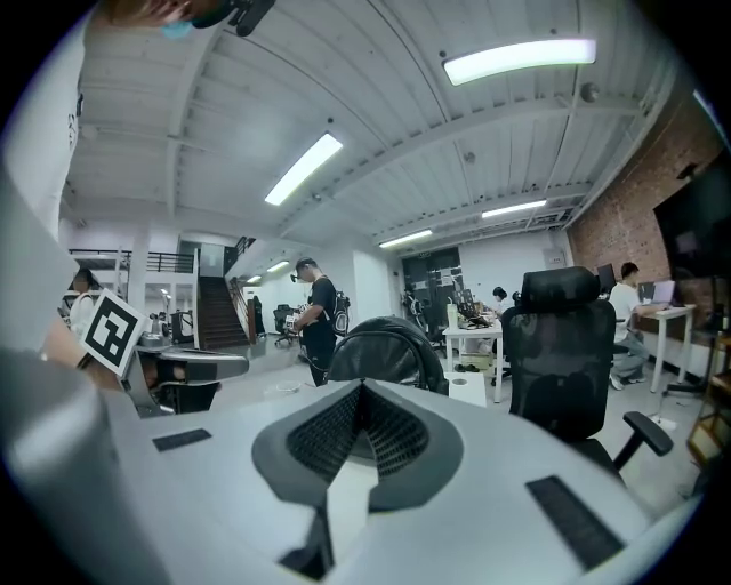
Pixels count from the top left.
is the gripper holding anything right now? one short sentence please no, it doesn't look like the gripper is holding anything.
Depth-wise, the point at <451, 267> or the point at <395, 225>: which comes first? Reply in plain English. The point at <395, 225> is closest.
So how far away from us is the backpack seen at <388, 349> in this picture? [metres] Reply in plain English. Approximately 0.36 m.
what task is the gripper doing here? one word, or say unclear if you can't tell unclear
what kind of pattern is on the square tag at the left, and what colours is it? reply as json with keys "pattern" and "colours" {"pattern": "blocky square fiducial marker", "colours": ["black", "white"]}
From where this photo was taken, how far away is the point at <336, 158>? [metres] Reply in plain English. Its depth is about 1.76 m.
